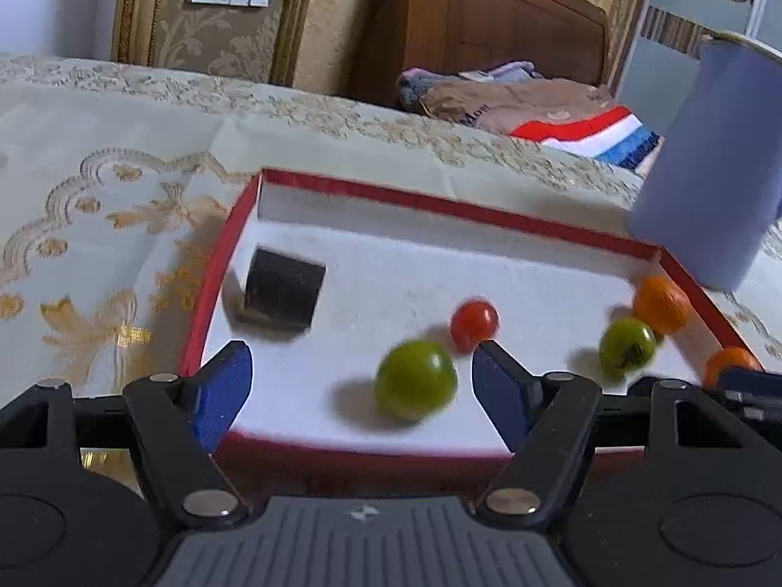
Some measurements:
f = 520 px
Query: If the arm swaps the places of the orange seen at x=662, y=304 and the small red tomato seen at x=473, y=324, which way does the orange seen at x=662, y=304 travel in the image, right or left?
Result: left
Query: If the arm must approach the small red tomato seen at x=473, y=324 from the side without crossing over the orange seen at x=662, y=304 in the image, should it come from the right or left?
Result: left
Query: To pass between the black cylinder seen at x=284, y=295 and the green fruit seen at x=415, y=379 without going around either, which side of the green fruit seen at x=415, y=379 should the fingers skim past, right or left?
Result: left
